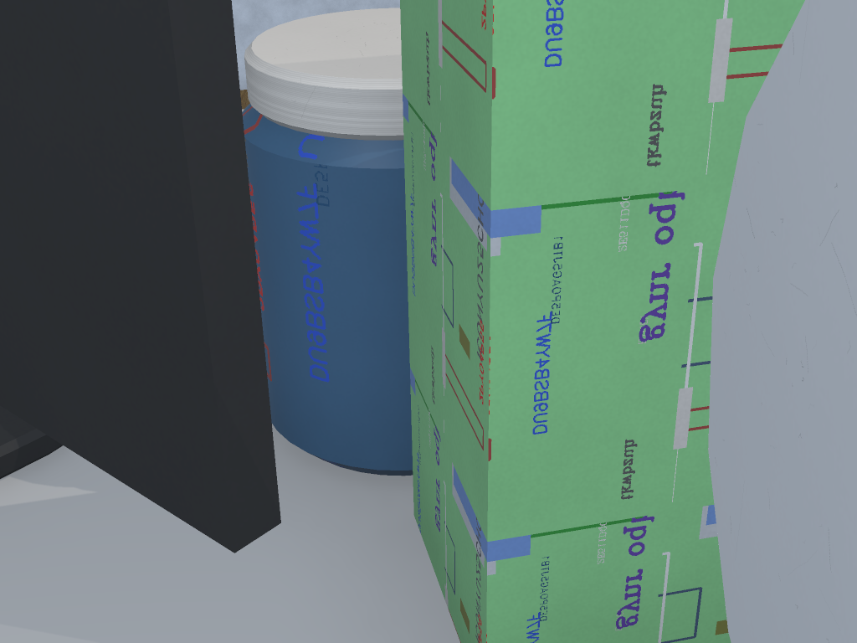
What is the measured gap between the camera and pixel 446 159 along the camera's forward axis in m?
0.21

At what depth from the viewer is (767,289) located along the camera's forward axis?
126 mm

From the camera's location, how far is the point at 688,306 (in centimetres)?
20.5

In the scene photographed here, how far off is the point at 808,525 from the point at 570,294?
85 millimetres

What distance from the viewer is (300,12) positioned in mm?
3381

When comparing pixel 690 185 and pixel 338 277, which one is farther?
pixel 338 277

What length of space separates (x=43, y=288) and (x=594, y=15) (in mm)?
91

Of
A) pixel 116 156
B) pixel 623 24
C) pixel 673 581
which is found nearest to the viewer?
pixel 116 156

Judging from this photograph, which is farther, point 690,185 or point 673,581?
point 673,581

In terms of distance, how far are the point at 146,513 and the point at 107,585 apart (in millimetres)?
29

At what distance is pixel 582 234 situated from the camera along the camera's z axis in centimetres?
19.3

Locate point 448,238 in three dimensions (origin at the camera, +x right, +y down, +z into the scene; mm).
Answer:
(4, -16, 220)

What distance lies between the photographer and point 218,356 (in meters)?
0.13

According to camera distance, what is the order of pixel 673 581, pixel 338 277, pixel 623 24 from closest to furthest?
pixel 623 24 → pixel 673 581 → pixel 338 277

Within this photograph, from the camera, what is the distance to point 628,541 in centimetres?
22.7

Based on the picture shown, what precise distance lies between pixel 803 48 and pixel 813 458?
4.1cm

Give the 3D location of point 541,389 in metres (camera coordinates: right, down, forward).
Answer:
(0.020, 0.012, 0.206)

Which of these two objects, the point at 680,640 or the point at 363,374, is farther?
the point at 363,374

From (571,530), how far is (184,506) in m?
0.10

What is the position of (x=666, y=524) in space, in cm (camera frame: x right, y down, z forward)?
(4.8, 4.1, 22.8)

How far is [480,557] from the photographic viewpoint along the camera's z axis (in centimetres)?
22.6

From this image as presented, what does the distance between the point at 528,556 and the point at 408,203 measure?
83mm

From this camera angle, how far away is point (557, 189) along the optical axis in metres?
0.19
